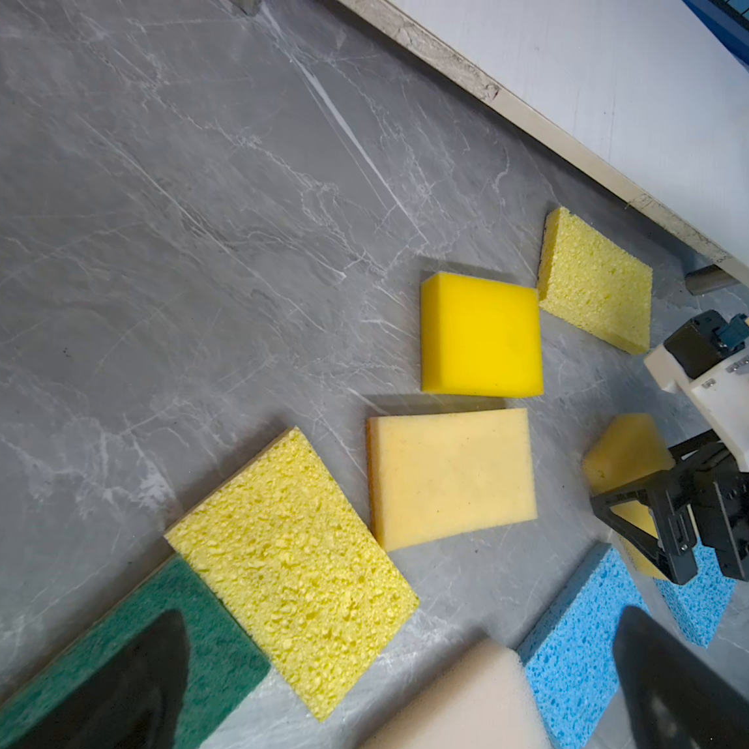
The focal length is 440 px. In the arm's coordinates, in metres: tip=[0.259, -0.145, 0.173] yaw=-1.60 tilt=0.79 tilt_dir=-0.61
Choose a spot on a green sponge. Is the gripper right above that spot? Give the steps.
Green sponge: at (229, 666)
Where the gripper would land: (268, 538)
Gap right in the picture ~ -0.015 m
Gap up in the picture ~ -0.051 m
Picture right, in the arm's axes = (cos(yaw), sin(yaw)) = (cos(-1.60), sin(-1.60)) = (-0.029, -1.000)
Picture up, in the arm's axes = (-sin(yaw), cos(yaw)) = (1.000, -0.029)
Move = gap right * picture right + gap up * picture up = -0.015 * (-0.029, -1.000) + (-0.051) * (1.000, -0.029) = (-0.051, 0.016) m
Goal = tip + move = (0.259, -0.145) + (-0.051, 0.016) = (0.208, -0.129) m
Distance to move = sqrt((-0.051)**2 + 0.016**2) = 0.053 m
Lined up (within 0.02 m)? 0.053 >= 0.02, so no
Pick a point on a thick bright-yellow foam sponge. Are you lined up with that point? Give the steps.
Thick bright-yellow foam sponge: at (272, 539)
Where the gripper would land: (268, 538)
Gap right in the picture ~ 0.002 m
Gap up in the picture ~ -0.001 m
Picture right, in the arm's axes = (cos(yaw), sin(yaw)) = (cos(-1.60), sin(-1.60)) = (-0.029, -1.000)
Picture up, in the arm's axes = (-sin(yaw), cos(yaw)) = (1.000, -0.029)
Move = gap right * picture right + gap up * picture up = 0.002 * (-0.029, -1.000) + (-0.001) * (1.000, -0.029) = (-0.001, -0.002) m
Goal = tip + move = (0.259, -0.145) + (-0.001, -0.002) = (0.258, -0.147) m
Distance to move = sqrt((-0.001)**2 + (-0.002)**2) = 0.002 m
Lined up (within 0.02 m)? 0.002 < 0.02, so yes
